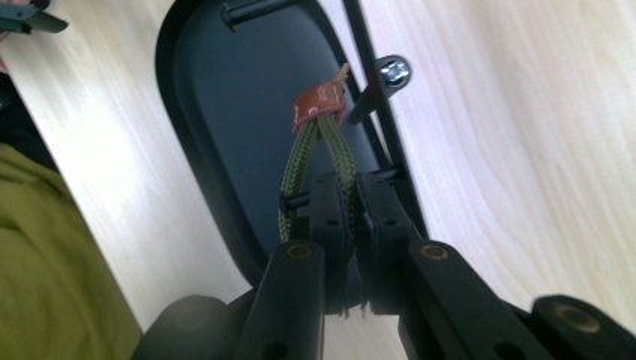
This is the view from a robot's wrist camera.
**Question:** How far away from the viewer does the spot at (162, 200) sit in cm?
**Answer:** 30.6 cm

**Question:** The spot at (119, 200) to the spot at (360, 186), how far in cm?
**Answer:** 28.9 cm

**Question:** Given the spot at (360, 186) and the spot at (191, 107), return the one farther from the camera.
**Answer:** the spot at (191, 107)

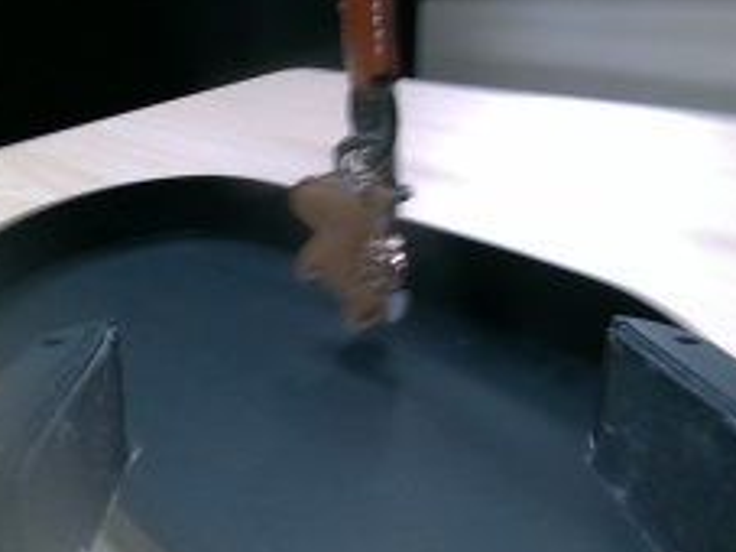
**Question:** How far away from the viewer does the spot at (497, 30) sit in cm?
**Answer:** 162.9 cm

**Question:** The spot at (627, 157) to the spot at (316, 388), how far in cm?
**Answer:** 27.8 cm

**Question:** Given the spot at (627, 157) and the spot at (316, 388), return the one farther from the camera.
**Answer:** the spot at (627, 157)

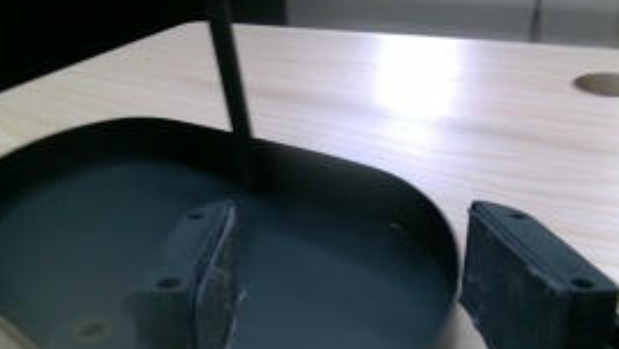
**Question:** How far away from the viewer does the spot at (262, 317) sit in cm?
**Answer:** 21.1 cm

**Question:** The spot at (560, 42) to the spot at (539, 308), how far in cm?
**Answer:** 146.0 cm

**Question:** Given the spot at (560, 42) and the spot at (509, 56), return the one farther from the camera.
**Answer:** the spot at (560, 42)

